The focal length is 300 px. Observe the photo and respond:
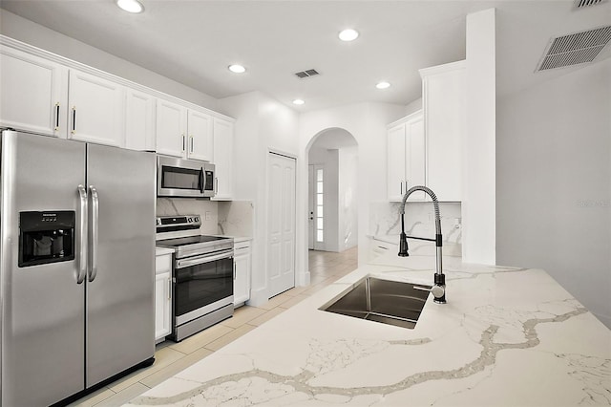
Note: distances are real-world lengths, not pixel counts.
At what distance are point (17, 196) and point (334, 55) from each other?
2627 millimetres

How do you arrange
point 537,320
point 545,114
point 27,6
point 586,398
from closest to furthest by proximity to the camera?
1. point 586,398
2. point 537,320
3. point 27,6
4. point 545,114

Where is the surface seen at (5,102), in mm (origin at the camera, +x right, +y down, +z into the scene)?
(-1933, -648, 1950)

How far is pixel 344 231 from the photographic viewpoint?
8.27 meters

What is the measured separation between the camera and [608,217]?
2.95 meters

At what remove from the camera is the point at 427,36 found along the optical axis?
2.54 metres

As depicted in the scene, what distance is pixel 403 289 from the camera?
1.66 m

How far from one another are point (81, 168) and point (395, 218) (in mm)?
3448

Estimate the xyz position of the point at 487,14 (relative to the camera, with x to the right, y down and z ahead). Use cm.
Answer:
(128, -133, 214)

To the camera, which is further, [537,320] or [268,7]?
[268,7]

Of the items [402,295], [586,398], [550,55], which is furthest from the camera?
[550,55]

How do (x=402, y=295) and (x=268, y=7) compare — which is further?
(x=268, y=7)

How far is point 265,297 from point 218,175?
169 cm

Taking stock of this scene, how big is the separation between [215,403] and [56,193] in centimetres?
188

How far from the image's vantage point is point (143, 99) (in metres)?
2.86

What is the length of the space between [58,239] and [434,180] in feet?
9.25

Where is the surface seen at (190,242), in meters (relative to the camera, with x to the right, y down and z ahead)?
(-1.18, 0.40, 3.10)

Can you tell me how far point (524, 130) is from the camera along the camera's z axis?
11.6 feet

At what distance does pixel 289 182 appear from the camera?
177 inches

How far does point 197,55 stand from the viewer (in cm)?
290

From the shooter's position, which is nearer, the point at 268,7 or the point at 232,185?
the point at 268,7

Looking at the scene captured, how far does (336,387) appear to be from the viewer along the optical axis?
2.28 feet

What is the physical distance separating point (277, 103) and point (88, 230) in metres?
2.89
